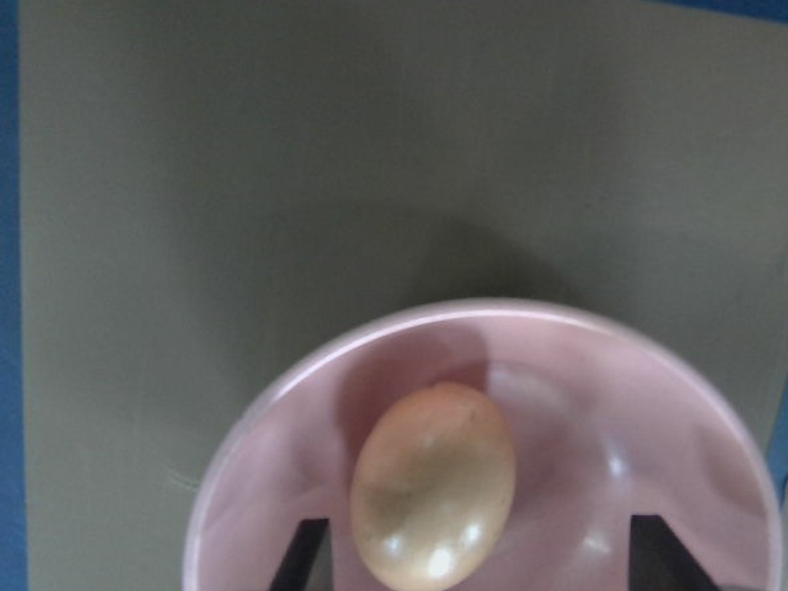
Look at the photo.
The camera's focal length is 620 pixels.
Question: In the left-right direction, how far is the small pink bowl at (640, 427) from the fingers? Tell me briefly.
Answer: Probably 0.043 meters to the right.

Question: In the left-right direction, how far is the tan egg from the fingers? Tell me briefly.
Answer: Probably 0.011 meters to the left.

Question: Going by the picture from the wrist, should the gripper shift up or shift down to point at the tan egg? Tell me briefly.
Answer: Up, in its own frame.

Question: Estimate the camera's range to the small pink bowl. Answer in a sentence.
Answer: It's 0.160 meters away.

